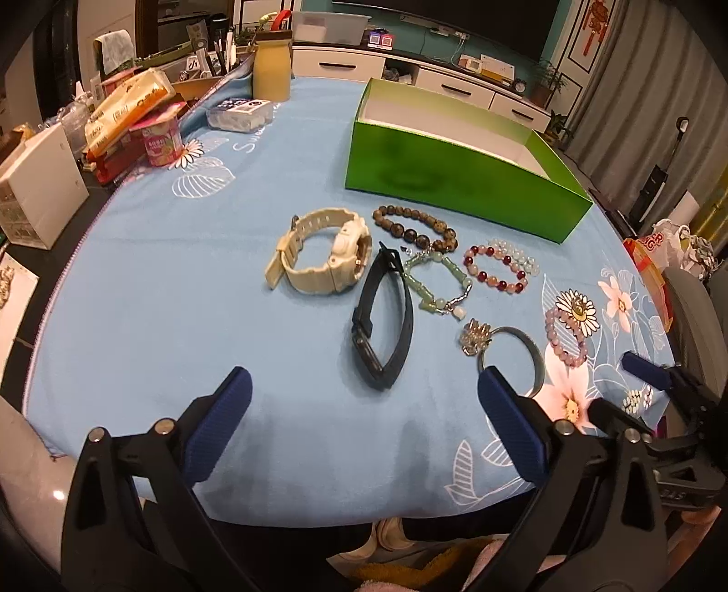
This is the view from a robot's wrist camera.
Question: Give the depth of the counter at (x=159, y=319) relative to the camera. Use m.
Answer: 0.156 meters

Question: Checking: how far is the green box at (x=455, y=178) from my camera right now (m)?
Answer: 0.240 meters

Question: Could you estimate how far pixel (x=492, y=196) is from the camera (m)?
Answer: 0.249 meters

